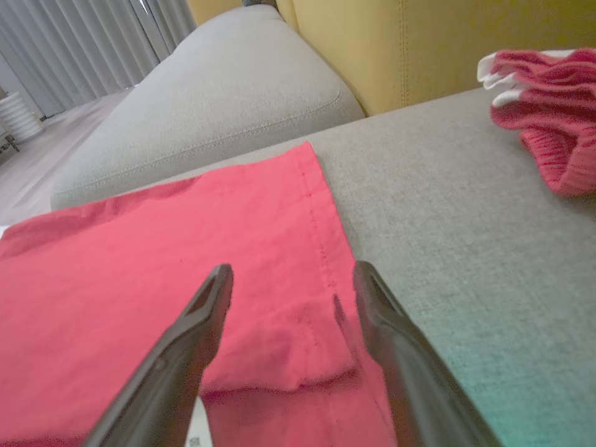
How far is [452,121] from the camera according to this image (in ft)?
0.789

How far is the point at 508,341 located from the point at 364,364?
0.051 m

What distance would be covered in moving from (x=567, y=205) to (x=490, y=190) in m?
0.033

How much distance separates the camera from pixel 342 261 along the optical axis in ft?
0.475

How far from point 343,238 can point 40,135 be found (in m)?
3.683

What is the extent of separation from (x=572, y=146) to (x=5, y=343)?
31.5cm

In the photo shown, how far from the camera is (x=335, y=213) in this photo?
6.80 inches

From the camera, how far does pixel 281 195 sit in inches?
8.08

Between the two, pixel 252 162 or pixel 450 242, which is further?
pixel 252 162

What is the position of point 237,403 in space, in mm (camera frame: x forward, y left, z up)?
(106, 22, -66)

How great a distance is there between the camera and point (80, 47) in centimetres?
310.9

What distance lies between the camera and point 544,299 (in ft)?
0.368

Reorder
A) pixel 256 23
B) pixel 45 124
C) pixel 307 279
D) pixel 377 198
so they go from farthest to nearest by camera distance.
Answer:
pixel 45 124, pixel 256 23, pixel 377 198, pixel 307 279

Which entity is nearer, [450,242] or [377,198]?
[450,242]

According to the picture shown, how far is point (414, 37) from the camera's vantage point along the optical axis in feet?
1.239

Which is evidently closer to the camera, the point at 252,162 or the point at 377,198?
the point at 377,198

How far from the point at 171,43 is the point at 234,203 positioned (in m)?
3.747

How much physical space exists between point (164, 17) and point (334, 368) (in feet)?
12.725

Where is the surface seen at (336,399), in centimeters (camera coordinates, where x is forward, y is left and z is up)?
(9.9, -1.3, -5.9)

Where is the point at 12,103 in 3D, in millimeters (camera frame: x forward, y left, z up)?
(2596, 2503, 1062)

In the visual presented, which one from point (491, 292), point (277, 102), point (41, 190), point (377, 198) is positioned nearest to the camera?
point (491, 292)

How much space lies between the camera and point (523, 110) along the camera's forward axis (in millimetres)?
173

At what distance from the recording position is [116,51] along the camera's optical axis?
3.183 m
